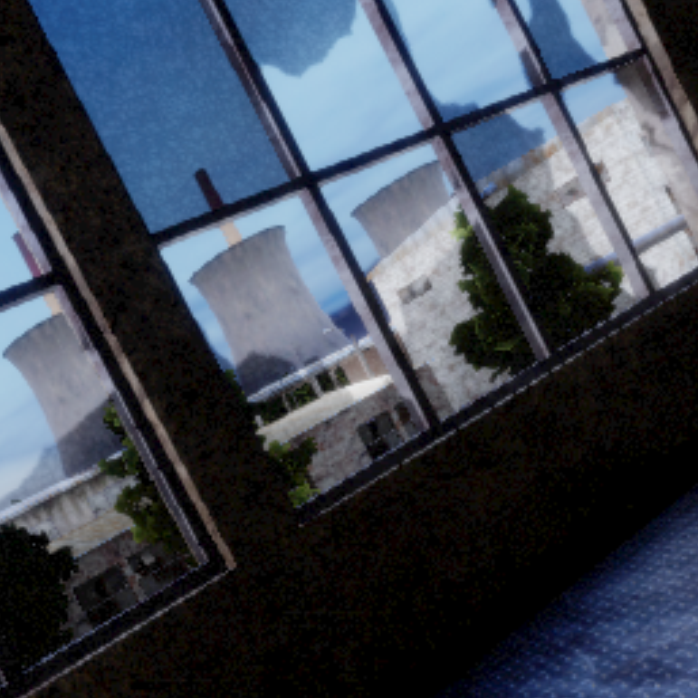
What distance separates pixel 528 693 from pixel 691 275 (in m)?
3.15

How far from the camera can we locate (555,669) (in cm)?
338

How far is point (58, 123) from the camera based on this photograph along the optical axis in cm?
349

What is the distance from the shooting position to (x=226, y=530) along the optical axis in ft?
10.9

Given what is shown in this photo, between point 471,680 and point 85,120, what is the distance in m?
2.77

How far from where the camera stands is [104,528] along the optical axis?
27240 mm

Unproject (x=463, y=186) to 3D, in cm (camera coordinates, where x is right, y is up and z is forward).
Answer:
(52, 75, 483)

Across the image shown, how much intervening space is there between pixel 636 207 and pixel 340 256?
46.4 m

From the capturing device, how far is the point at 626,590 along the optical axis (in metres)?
3.90

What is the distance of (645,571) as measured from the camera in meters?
4.04

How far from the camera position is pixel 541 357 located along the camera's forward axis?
4818 mm

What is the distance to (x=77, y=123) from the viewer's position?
11.6 feet

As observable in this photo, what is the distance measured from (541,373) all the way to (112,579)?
3181cm

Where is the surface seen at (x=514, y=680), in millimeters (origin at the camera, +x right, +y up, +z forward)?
(652, -1317, 3437)

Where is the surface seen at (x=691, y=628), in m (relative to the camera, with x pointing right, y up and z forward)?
(1.20, -1.02, 3.26)

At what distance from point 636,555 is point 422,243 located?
53.6 metres

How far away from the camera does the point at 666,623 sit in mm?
3391
